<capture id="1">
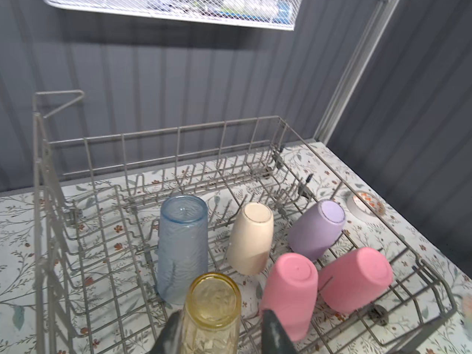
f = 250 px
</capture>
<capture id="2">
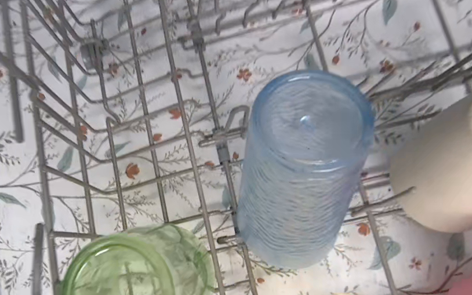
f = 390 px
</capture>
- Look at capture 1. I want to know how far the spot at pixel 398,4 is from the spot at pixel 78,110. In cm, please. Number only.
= 82.6
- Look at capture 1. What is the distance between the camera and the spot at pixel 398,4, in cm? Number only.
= 68.9
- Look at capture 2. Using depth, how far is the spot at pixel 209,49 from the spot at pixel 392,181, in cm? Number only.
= 21.4
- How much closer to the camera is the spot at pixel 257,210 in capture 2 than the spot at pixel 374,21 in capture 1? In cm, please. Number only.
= 45.6
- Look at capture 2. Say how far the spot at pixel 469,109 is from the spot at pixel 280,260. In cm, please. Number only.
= 15.3
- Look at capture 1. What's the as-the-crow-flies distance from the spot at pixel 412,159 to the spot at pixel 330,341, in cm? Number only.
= 52.9
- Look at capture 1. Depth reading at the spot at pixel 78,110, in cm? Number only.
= 49.5
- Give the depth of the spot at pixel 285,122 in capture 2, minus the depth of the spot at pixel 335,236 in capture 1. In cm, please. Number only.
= -21.3
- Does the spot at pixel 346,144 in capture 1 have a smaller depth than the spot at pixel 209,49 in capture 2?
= No
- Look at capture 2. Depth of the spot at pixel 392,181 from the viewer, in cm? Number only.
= 35.2
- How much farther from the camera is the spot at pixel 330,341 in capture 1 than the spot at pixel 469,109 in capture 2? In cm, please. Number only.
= 16.7
